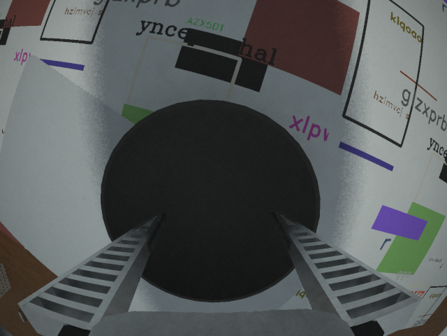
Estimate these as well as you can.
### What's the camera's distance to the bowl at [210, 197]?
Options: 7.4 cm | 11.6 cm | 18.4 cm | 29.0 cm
18.4 cm

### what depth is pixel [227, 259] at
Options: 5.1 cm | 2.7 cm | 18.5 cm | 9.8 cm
18.5 cm

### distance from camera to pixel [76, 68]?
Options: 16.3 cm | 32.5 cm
16.3 cm

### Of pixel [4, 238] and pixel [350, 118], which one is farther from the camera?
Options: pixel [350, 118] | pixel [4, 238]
pixel [4, 238]

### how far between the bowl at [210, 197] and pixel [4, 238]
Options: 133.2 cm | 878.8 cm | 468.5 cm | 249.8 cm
249.8 cm

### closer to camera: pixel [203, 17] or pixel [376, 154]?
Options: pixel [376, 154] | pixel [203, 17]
pixel [203, 17]

